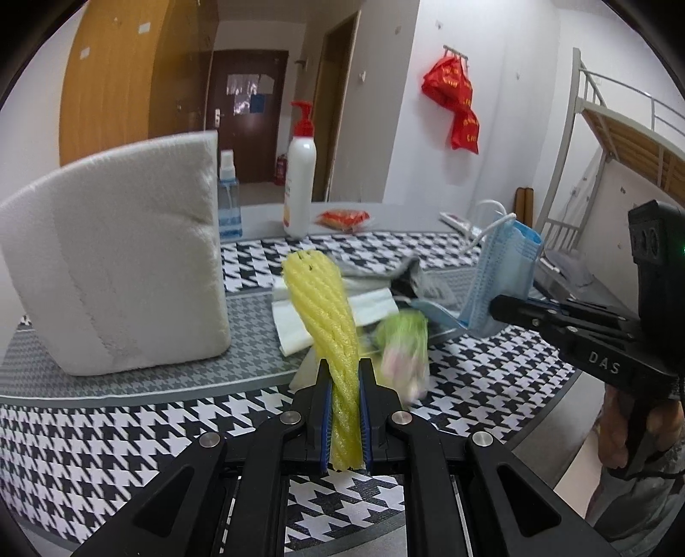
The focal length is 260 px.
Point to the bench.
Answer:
[129, 450]

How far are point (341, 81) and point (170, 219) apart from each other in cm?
227.3

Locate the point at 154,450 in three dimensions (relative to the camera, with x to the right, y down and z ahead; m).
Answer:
(-0.119, 0.096, 0.112)

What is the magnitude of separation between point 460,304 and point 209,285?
256 mm

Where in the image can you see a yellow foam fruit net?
(330, 309)

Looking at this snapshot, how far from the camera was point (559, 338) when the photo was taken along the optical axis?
0.12m

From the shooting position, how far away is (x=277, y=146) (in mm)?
3074

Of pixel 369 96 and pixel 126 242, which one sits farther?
pixel 369 96

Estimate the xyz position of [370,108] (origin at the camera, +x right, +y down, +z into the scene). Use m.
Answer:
(0.164, -1.154, 1.304)

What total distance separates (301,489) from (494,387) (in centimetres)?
17.4

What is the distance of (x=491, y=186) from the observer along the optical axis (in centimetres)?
159.5

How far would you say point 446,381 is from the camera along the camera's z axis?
7.65 inches

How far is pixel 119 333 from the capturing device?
12.7 cm

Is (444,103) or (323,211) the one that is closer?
(323,211)

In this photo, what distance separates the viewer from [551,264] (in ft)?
3.86

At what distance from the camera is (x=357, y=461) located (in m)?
0.09

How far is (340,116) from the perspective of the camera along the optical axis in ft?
5.44

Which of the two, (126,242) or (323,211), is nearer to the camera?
(126,242)

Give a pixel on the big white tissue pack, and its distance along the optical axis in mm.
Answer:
(120, 266), 107 mm

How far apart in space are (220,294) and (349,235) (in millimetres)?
273
